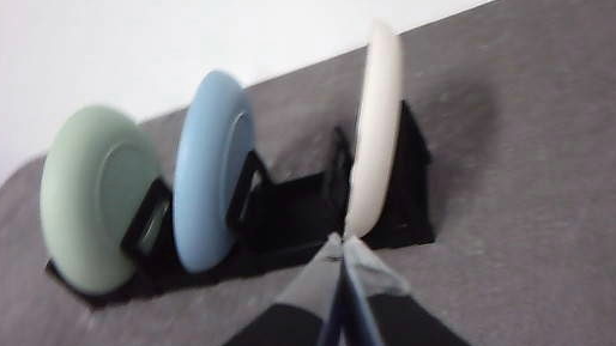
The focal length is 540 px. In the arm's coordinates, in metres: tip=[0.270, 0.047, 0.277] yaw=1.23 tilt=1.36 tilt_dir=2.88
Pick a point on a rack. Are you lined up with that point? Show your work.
Rack: at (300, 211)
Where the gripper would land if it went straight down: below the picture
Gap right in the picture ~ -0.145 m
Gap up in the picture ~ 0.345 m
Picture right, in the arm's axes = (cos(yaw), sin(yaw)) = (cos(1.23), sin(1.23)) = (0.334, 0.942)
Picture up, in the arm's axes = (-sin(yaw), cos(yaw)) = (-0.942, 0.334)
Move = gap right * picture right + gap up * picture up = -0.145 * (0.334, 0.942) + 0.345 * (-0.942, 0.334) = (-0.373, -0.021) m
New position = tip + move = (0.270, 0.047) + (-0.373, -0.021) = (-0.103, 0.026) m
Length of the move = sqrt((-0.373)**2 + (-0.021)**2) = 0.374 m
Lined up (within 0.02 m)? 0.374 >= 0.02, so no
